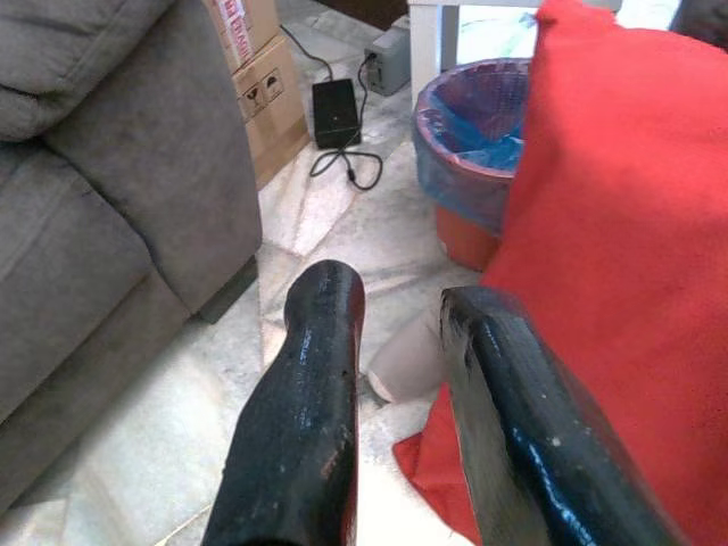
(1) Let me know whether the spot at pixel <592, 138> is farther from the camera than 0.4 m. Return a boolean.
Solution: False
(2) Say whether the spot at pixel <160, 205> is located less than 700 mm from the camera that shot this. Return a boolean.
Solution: True
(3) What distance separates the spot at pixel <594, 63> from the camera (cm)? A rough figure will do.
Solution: 27 cm
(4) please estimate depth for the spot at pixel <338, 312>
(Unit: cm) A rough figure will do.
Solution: 8 cm
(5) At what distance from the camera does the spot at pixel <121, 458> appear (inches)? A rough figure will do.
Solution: 26 in
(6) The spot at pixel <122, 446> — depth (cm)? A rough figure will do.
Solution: 67 cm
